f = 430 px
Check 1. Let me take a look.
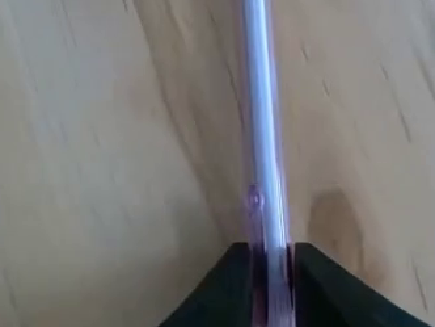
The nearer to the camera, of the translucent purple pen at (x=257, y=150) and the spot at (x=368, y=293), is the spot at (x=368, y=293).
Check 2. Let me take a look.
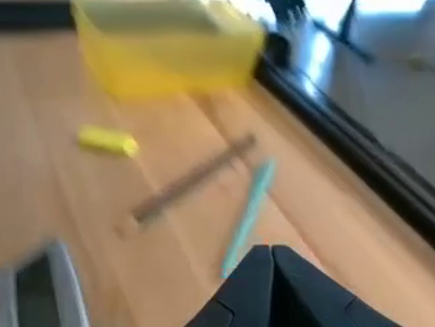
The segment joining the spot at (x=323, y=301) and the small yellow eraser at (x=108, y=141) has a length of 32.4cm.
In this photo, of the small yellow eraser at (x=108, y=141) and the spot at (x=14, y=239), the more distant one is the small yellow eraser at (x=108, y=141).
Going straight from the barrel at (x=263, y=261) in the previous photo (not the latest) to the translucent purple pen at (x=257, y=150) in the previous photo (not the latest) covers 2.6cm.
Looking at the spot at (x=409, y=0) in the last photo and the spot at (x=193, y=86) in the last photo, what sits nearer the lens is the spot at (x=193, y=86) in the last photo.
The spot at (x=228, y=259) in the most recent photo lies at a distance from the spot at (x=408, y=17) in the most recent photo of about 425.7cm.
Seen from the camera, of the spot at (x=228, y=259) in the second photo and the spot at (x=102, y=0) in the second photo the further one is the spot at (x=102, y=0) in the second photo.
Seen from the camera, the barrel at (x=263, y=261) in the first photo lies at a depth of 9.5cm.
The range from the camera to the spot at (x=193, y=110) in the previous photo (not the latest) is 9.9cm.
